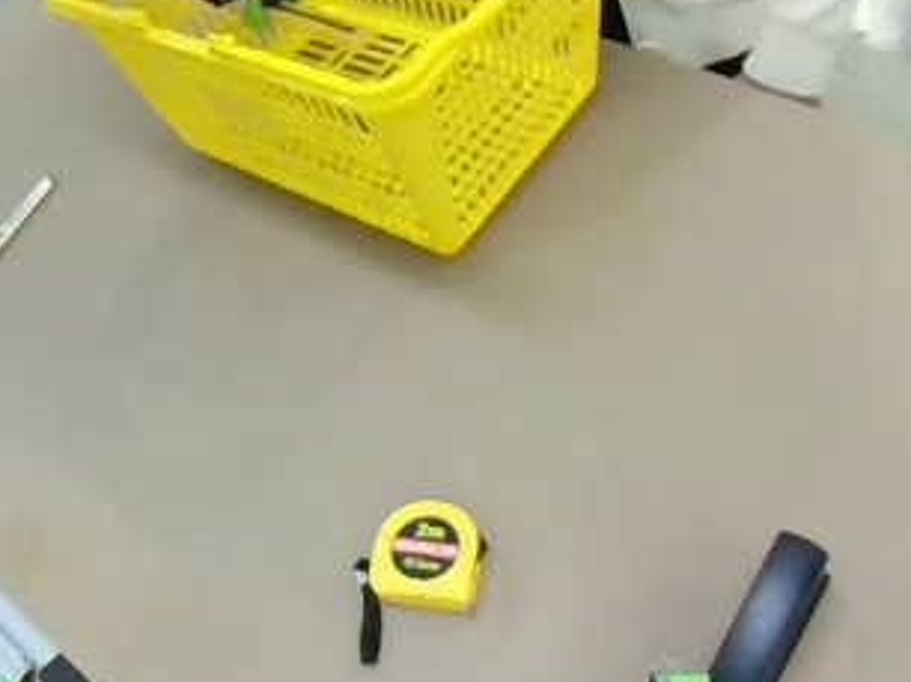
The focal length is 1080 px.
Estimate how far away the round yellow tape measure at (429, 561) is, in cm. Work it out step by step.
True size ≈ 7.2 cm
Opposite edges: (365, 597), (480, 534)
Apparent size = √((480 - 365)² + (597 - 534)²) = 131 px
Depth = focal length · true size / apparent size = 1080 · 7.2 / 131 = 59.4 cm
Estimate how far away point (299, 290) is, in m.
0.75
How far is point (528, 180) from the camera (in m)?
0.74
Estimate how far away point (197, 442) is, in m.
0.70
